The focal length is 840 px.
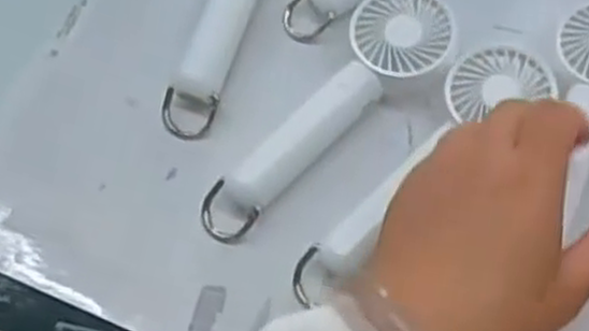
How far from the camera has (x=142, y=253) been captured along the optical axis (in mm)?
432

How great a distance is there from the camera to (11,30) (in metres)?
0.510

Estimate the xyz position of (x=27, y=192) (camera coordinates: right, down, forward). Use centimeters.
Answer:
(-13.3, 1.3, 45.7)

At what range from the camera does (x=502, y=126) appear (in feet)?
1.122

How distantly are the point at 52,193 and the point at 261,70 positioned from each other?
12.4 centimetres

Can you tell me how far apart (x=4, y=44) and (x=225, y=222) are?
178 millimetres

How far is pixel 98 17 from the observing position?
50.7 cm

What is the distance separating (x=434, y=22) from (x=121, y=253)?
19.6cm

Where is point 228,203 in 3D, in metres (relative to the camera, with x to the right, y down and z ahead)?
(-0.031, 0.019, 0.430)

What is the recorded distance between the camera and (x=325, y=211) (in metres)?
0.429

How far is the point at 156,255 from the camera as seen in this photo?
0.430 m

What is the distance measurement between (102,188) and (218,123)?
0.066m

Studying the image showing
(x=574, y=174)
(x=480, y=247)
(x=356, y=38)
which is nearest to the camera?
(x=480, y=247)

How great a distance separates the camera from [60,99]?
0.483 metres

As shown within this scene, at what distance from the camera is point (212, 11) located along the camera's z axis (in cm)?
47.6

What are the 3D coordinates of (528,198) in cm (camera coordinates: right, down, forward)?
(9.1, 1.3, 31.9)

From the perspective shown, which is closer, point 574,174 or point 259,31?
point 574,174

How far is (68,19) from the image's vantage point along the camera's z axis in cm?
50.8

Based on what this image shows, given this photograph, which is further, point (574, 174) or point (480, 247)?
point (574, 174)

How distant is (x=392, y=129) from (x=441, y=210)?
12.6 cm

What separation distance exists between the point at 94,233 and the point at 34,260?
3.0cm

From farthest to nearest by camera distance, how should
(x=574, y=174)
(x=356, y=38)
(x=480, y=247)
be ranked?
(x=356, y=38), (x=574, y=174), (x=480, y=247)
